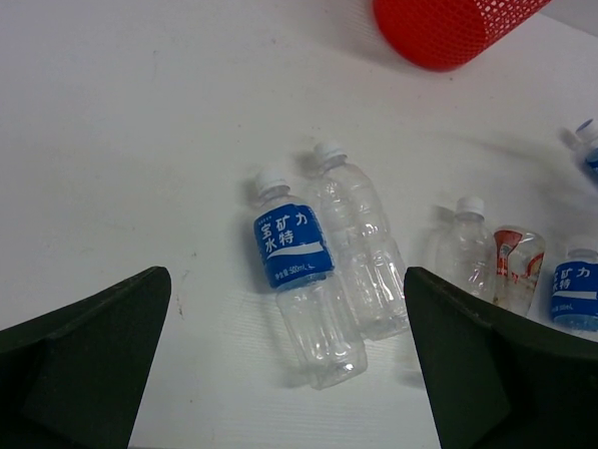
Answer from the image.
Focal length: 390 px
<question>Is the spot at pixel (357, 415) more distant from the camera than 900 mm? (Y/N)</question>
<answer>N.</answer>
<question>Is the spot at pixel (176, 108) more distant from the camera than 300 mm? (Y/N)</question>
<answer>Y.</answer>
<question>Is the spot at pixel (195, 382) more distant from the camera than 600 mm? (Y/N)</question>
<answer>N.</answer>
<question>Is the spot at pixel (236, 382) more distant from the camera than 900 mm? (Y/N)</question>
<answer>N.</answer>
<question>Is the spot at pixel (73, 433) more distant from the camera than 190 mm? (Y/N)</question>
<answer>N.</answer>
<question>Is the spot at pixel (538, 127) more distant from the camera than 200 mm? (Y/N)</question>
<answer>Y.</answer>
